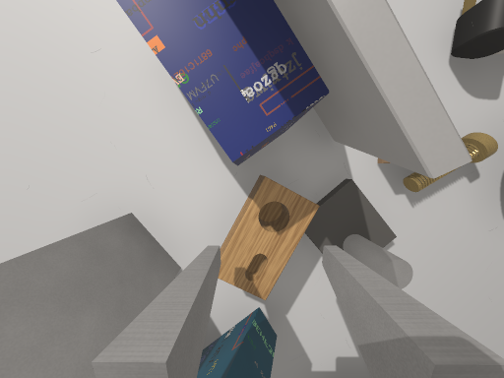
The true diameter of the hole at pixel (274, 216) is 2.2 centimeters.
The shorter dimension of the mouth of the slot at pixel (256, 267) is 1.1 centimeters.
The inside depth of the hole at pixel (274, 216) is 2.7 centimeters.
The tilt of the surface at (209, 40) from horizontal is 0°.
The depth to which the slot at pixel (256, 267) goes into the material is 1.2 centimeters.
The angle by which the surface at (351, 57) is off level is 70°.
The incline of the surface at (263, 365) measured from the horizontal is 90°.
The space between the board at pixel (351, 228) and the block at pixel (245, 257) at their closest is 0.5 centimeters.
